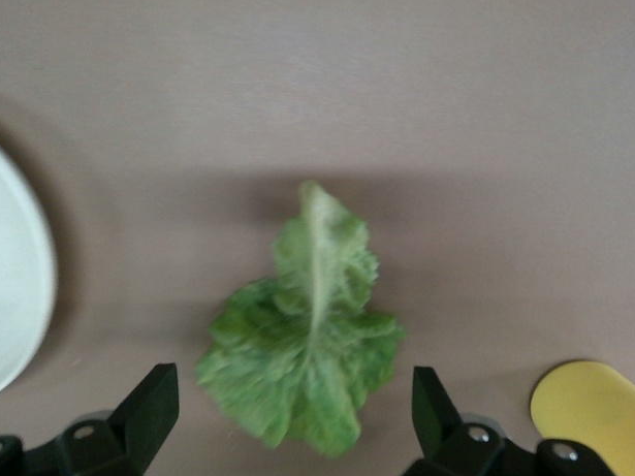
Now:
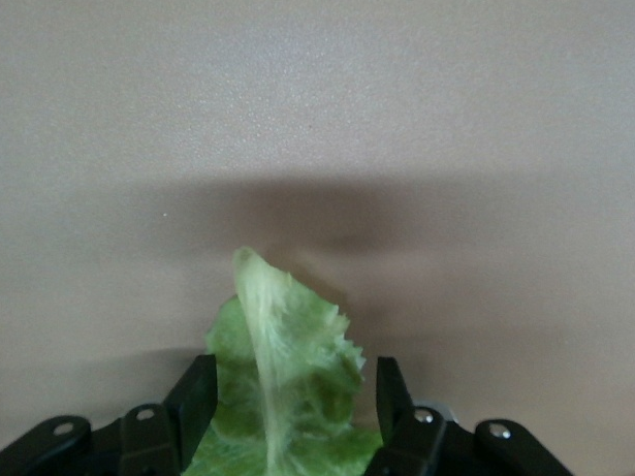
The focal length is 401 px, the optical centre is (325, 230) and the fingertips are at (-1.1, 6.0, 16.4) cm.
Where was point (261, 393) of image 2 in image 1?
[311, 278]
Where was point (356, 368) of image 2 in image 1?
[372, 269]
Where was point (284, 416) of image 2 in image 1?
[325, 294]
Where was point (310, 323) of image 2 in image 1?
[347, 233]
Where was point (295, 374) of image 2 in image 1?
[334, 266]
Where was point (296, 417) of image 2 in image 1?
[333, 297]
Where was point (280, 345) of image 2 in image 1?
[327, 245]
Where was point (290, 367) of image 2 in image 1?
[332, 261]
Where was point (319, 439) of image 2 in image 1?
[345, 316]
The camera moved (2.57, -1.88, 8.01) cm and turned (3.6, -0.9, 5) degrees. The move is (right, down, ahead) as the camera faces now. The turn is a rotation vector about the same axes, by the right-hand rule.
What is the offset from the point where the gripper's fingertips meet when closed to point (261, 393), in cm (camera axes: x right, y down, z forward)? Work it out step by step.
In image 1: (311, 278)
Lens distortion: small
Corrected for the turn = (311, 278) rotated by (-3.6, 0.9, -5) degrees = (323, 305)
Disparity in y = 305 - 393 = -88 px
Pixels from centre = 305 - 230 = 75 px
Depth = (focal length * move down - pixels from centre * move ahead) / disparity = (401 * (-1.88) - 75 * 8.01) / (-88) = (-753.88 - 600.75) / (-88) = -1354.63 / (-88) = 15.4 cm
Right of the camera = (x - centre x) * depth / focal length = (261 - 325) * 15.4 / 401 = -2.5 cm
Down from the camera = (y - centre y) * depth / focal length = (393 - 230) * 15.4 / 401 = 6.3 cm
Offset = (right, down, depth) - fingertips = (-2.5, 6.3, 15.4) - (-1.1, 6.0, 16.4) = (-1.4, 0.3, -1.0) cm
Between the fingers? yes
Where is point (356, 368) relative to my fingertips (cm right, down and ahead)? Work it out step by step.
In image 1: (372, 269)
Lens distortion: small
Corrected for the turn = (372, 269) rotated by (-3.6, 0.9, -5) degrees = (383, 290)
Disparity in y = 290 - 368 = -78 px
Pixels from centre = 290 - 230 = 60 px
Depth = (focal length * move down - pixels from centre * move ahead) / disparity = (401 * (-1.88) - 60 * 8.01) / (-78) = (-753.88 - 480.6) / (-78) = -1234.48 / (-78) = 15.8 cm
Right of the camera = (x - centre x) * depth / focal length = (356 - 325) * 15.8 / 401 = 1.2 cm
Down from the camera = (y - centre y) * depth / focal length = (368 - 230) * 15.8 / 401 = 5.4 cm
Offset = (right, down, depth) - fingertips = (1.2, 5.4, 15.8) - (-1.1, 6.0, 16.4) = (2.3, -0.6, -0.6) cm
Between the fingers? maybe
